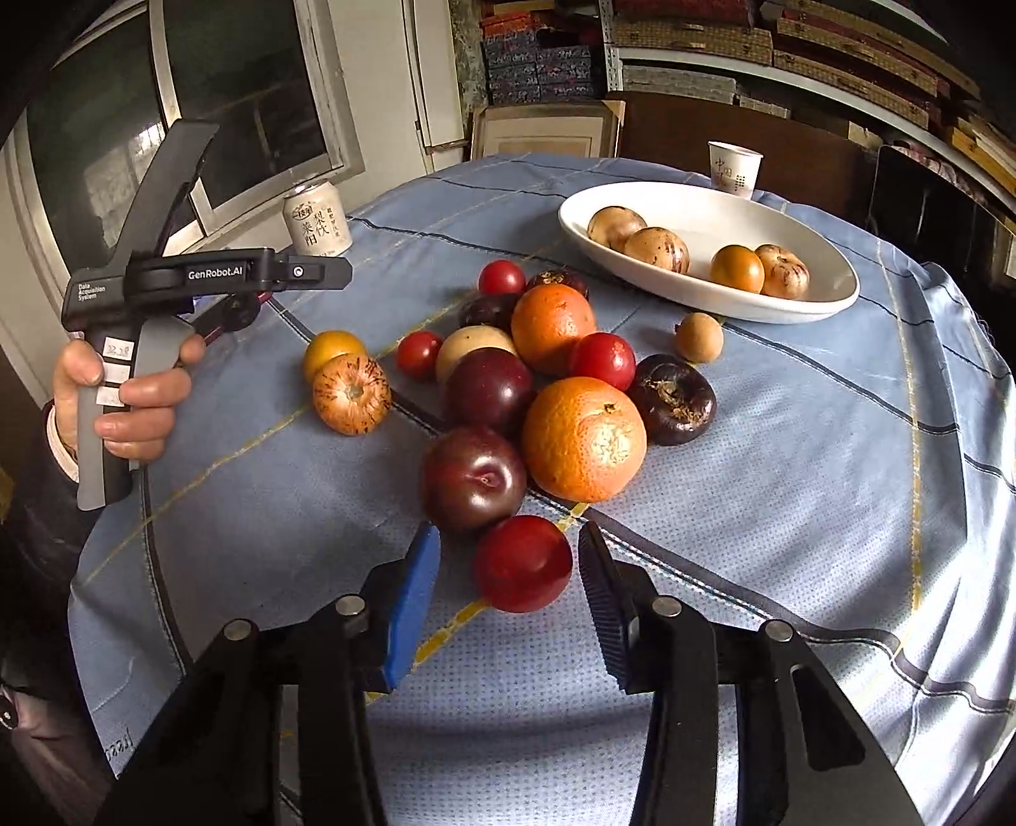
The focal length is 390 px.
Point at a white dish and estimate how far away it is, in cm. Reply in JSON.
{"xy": [710, 219], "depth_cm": 32.0}
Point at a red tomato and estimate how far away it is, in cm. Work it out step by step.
Location: (524, 557)
Edge pixels: (474, 564), (572, 564)
Apparent size = 572 − 474 = 98 px
True size ≈ 3.1 cm
Distance from the camera = focal length × true size ÷ apparent size = 390 × 3.1 ÷ 98 = 12.3 cm
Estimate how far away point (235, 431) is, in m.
0.201
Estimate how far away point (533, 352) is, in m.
0.181
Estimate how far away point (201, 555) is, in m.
0.138
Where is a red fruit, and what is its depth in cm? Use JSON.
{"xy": [502, 276], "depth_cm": 22.7}
